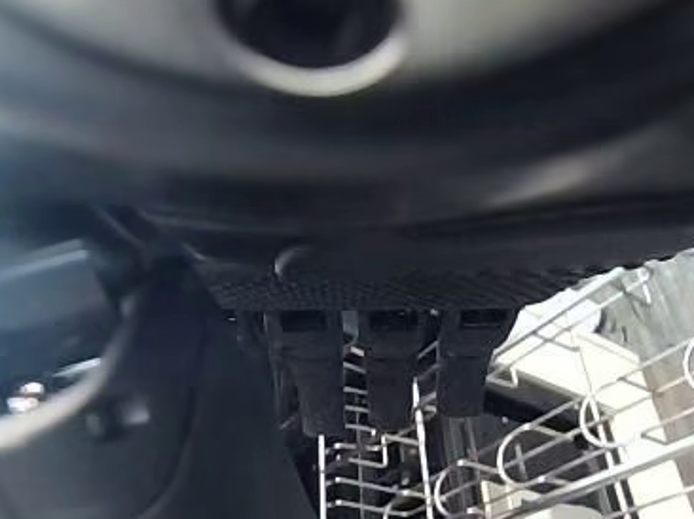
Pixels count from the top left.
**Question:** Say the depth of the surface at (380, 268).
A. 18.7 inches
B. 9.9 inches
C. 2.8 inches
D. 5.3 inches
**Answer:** C.

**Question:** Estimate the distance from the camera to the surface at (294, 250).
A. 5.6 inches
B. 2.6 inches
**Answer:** B.

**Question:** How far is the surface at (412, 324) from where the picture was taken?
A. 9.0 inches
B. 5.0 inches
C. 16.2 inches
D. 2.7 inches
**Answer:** B.

